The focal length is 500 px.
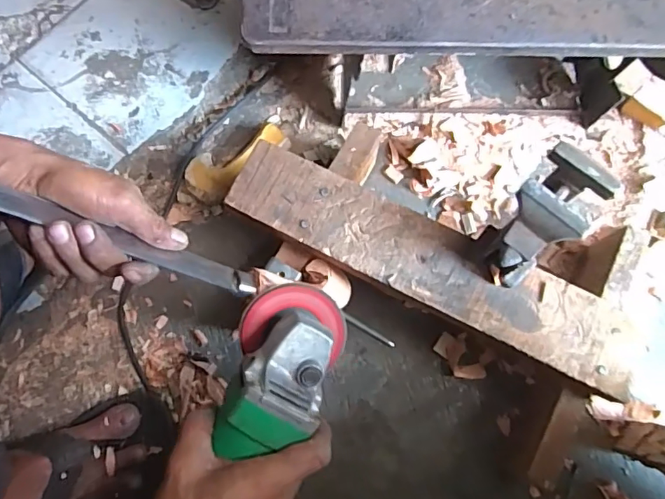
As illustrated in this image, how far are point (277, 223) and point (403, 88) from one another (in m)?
0.289

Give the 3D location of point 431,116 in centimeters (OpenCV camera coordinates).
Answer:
(12.3, -16.6, 63.2)

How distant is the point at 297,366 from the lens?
0.367m

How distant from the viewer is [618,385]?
455mm

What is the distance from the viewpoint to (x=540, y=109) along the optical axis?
64.4cm

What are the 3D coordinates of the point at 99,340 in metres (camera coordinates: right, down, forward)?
(-0.262, 0.102, 0.546)

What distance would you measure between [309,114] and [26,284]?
15.17 inches

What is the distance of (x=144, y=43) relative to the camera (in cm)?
63.4

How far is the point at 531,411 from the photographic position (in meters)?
0.543

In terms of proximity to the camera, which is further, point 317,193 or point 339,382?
point 339,382

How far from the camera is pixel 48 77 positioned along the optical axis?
1.999 ft

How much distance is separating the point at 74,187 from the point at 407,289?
0.967 feet

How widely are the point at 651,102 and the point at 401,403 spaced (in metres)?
0.473

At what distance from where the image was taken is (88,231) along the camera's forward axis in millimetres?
335

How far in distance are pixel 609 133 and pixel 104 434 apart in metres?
0.679

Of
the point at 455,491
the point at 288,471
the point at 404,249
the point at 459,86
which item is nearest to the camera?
the point at 288,471

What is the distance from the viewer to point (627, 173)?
62.7 cm

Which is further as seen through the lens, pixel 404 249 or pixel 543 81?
pixel 543 81

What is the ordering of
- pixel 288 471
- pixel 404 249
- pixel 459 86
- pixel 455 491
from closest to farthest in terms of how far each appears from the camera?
pixel 288 471 → pixel 404 249 → pixel 455 491 → pixel 459 86

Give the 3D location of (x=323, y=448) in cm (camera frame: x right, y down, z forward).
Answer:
(-0.6, 13.8, 34.8)

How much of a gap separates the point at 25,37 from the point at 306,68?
0.369m

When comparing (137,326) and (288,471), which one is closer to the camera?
(288,471)

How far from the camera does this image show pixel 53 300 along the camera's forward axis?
55.1cm
